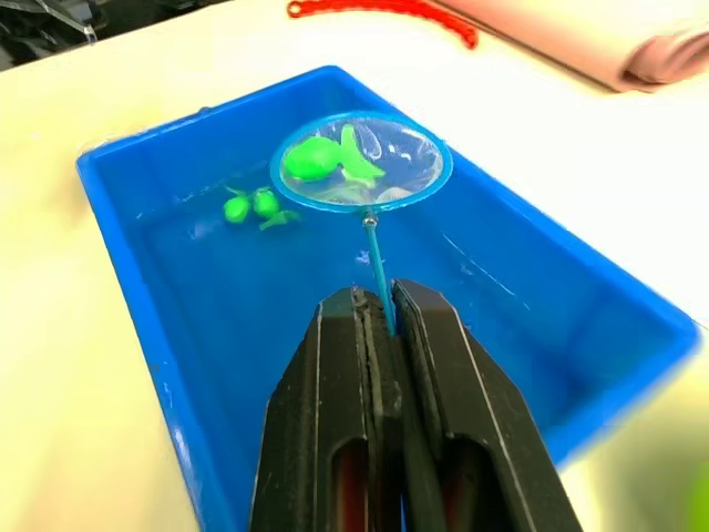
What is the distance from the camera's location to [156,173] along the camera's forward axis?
1.000 ft

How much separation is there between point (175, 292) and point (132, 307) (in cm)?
9.3

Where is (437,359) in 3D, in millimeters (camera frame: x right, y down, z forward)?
(12, 14, 64)

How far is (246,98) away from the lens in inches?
12.37

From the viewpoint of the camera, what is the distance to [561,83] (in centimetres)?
45.4

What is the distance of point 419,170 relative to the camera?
0.615ft

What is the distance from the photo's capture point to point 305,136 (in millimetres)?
200

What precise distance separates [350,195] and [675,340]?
5.73 inches

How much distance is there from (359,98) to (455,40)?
29.2 cm

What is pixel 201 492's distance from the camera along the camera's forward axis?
0.144 metres

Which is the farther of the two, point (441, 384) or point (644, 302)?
point (644, 302)

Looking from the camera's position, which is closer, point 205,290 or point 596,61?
point 205,290

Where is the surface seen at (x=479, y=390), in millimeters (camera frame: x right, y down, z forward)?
(17, 18, 61)

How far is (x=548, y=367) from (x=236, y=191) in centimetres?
24.9

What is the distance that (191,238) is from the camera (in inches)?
12.52

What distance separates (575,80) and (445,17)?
206mm

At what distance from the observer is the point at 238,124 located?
0.318m

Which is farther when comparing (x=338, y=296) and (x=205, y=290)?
(x=205, y=290)

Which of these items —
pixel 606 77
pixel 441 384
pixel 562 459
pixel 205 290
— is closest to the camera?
pixel 441 384

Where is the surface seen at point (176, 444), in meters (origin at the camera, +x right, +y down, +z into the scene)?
(-0.064, 0.066, 0.155)

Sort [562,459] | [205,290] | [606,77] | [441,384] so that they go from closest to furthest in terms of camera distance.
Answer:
1. [441,384]
2. [562,459]
3. [205,290]
4. [606,77]

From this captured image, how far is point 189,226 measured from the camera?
1.064 ft
